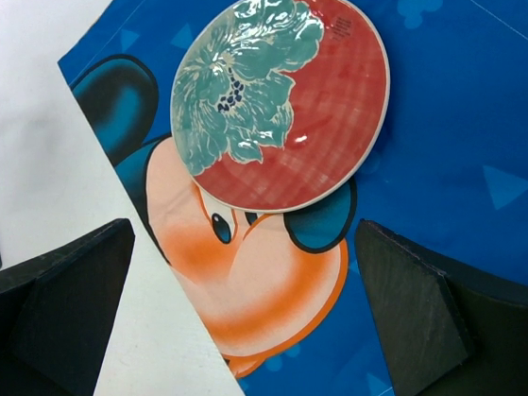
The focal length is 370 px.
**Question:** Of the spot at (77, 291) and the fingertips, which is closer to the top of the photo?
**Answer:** the fingertips

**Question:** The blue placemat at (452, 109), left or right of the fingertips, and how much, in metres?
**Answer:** right by 0.169

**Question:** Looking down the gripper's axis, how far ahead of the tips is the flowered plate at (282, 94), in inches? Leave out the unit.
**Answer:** 8.2

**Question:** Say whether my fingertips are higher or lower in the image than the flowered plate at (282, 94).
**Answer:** lower

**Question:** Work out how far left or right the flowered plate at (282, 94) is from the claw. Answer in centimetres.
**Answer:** right by 3.8

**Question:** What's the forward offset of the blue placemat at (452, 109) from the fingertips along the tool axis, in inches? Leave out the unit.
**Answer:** 6.0

